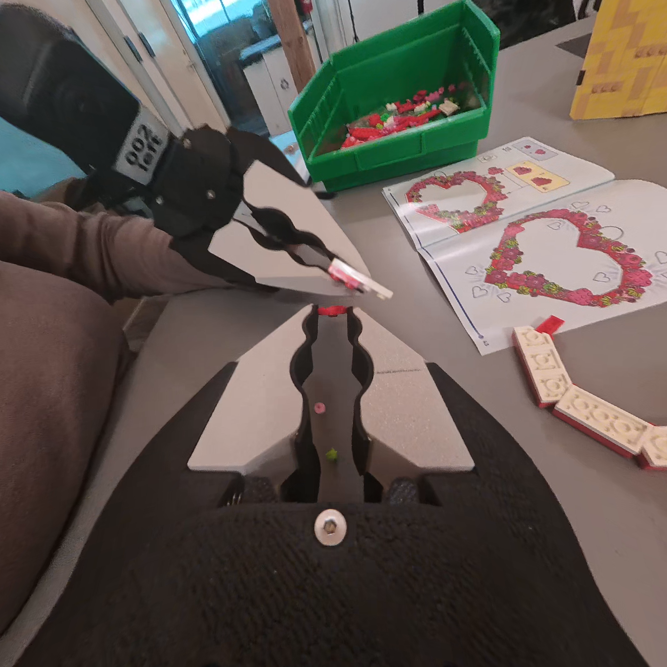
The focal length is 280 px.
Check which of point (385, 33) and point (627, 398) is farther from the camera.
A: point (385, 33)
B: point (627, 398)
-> A: point (385, 33)
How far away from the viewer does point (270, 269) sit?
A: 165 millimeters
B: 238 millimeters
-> A: 165 millimeters
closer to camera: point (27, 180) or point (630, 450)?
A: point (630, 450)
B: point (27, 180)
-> A: point (630, 450)
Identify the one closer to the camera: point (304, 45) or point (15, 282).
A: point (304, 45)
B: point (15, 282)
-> B: point (15, 282)
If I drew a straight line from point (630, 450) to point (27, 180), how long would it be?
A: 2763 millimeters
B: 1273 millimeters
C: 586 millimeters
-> A: 2763 millimeters
